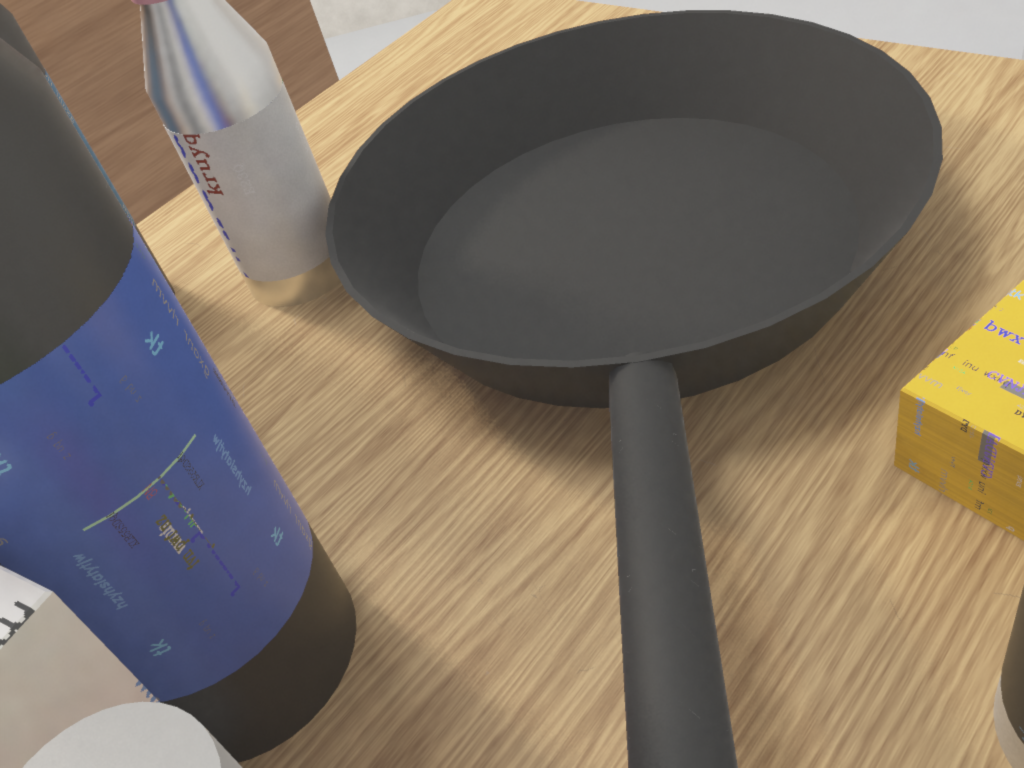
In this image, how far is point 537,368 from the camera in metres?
0.316

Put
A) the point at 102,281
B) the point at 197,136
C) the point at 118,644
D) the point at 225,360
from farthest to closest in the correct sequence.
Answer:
the point at 225,360
the point at 197,136
the point at 118,644
the point at 102,281

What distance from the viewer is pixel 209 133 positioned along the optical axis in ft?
1.249

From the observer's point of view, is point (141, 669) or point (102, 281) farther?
point (141, 669)

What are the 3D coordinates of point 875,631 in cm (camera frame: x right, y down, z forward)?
(10.1, 6.9, 27.4)

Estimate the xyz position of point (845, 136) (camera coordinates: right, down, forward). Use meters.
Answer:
(0.141, -0.105, 0.415)

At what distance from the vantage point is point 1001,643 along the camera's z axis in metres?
0.264

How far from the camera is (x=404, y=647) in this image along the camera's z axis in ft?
0.995

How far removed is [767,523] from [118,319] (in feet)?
0.656

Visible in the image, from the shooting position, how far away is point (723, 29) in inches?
17.93

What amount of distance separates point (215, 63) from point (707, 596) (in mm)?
269

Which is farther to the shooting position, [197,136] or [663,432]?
[197,136]

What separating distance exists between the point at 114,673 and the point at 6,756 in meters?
0.025

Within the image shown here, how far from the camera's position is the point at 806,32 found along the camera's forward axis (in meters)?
0.430

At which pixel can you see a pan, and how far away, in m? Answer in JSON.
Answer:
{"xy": [639, 249], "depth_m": 0.410}

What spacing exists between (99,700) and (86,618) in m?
0.031

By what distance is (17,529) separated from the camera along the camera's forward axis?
0.209 meters

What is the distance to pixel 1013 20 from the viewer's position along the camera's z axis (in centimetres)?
216.8
